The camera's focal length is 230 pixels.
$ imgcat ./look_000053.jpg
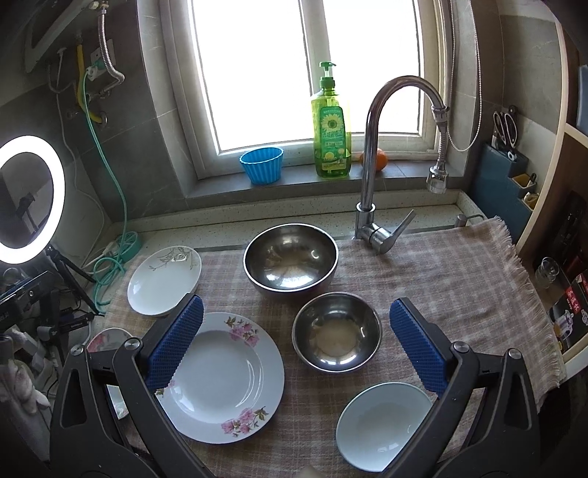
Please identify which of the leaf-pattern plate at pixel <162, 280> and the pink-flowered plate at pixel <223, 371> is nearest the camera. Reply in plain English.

The pink-flowered plate is in front.

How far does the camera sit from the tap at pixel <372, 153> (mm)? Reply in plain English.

336mm or so.

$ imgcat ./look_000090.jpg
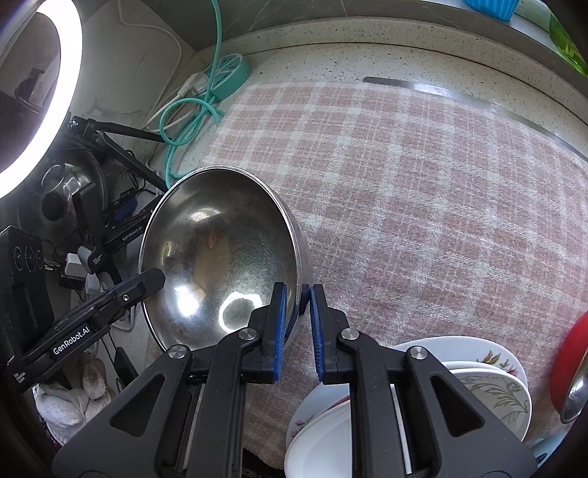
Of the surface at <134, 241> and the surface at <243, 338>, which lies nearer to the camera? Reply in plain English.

The nearer one is the surface at <243, 338>.

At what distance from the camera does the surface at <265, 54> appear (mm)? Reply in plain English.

Approximately 328mm.

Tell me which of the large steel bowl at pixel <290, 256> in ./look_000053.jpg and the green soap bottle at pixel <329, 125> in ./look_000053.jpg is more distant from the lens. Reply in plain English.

The green soap bottle is farther.

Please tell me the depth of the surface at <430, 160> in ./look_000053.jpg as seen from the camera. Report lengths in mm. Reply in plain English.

That's 596mm.

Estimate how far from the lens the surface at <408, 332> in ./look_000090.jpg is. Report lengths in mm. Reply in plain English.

It's 140mm away.

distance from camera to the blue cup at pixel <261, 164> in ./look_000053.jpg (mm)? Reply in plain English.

513mm, roughly.

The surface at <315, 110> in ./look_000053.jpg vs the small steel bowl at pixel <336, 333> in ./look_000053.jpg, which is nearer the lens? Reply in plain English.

The closer one is the small steel bowl at pixel <336, 333> in ./look_000053.jpg.

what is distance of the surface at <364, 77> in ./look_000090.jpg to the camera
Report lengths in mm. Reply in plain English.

About 235mm from the camera.

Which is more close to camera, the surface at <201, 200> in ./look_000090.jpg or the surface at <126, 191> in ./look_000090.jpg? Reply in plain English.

Looks like the surface at <201, 200> in ./look_000090.jpg.

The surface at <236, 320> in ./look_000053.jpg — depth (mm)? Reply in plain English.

Maybe 312mm.

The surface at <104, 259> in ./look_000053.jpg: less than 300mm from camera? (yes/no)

No

